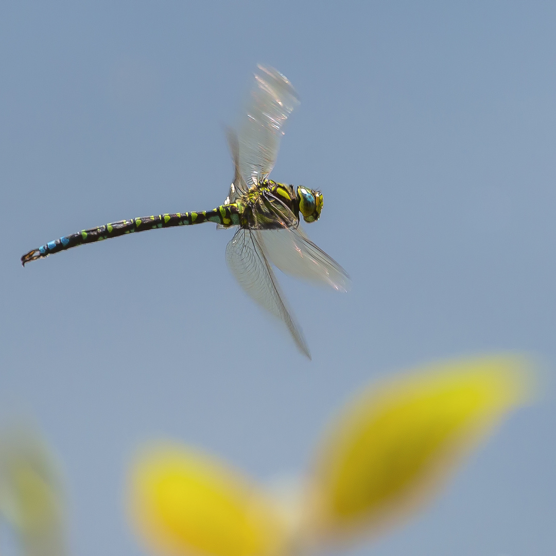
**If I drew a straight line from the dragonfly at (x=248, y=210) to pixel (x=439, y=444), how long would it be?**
Just about 13.3 cm.

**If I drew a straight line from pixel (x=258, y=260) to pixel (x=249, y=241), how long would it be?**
Just about 0.8 cm.

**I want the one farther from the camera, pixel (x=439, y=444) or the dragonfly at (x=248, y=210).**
The farther one is the dragonfly at (x=248, y=210).

